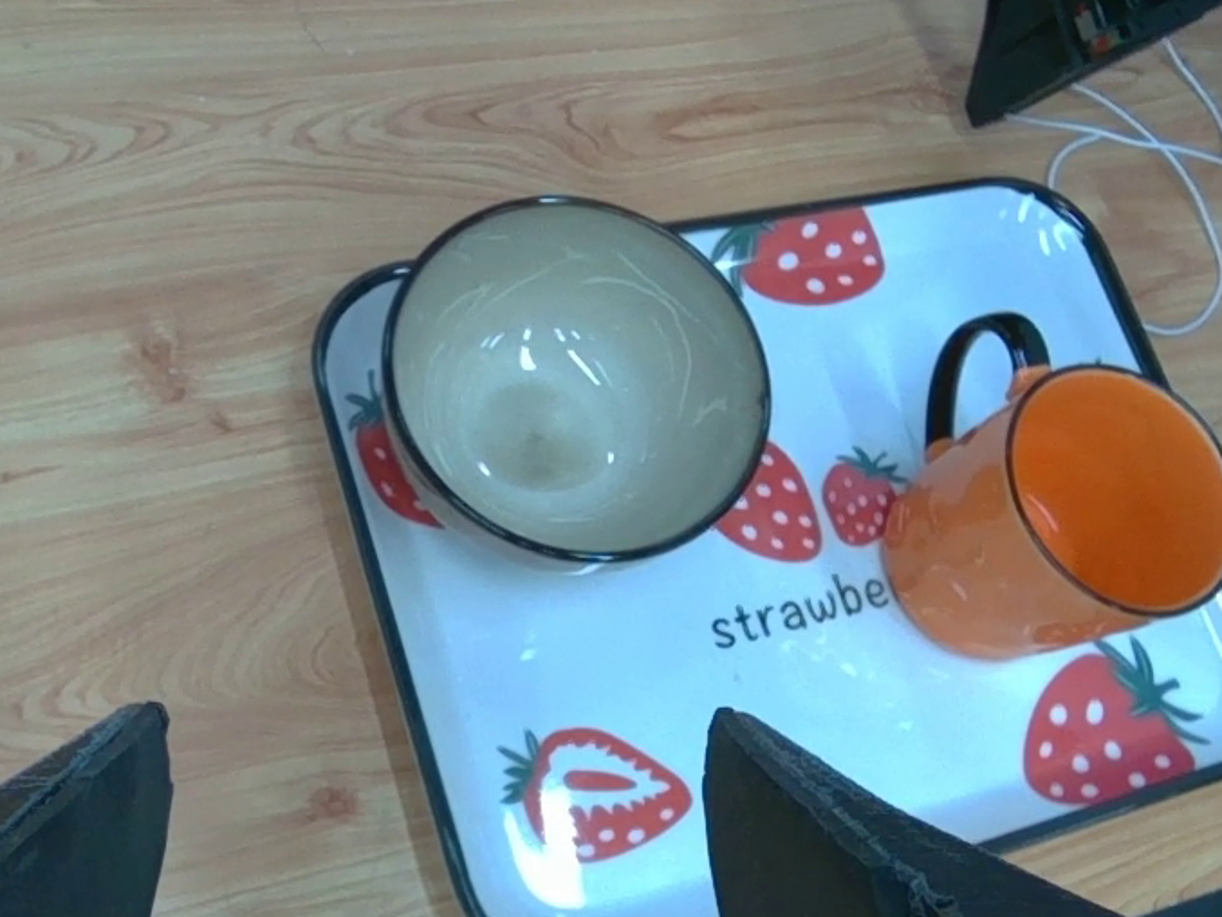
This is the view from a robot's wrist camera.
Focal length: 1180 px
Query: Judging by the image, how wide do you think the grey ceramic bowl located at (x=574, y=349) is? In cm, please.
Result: 12.9 cm
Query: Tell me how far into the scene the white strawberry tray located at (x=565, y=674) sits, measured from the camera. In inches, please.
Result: 16.5 in
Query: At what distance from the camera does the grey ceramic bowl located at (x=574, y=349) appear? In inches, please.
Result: 16.9 in
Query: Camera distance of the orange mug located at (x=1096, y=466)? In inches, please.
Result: 16.7 in
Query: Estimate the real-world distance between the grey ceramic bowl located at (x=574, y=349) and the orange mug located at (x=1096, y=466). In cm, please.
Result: 19.5 cm
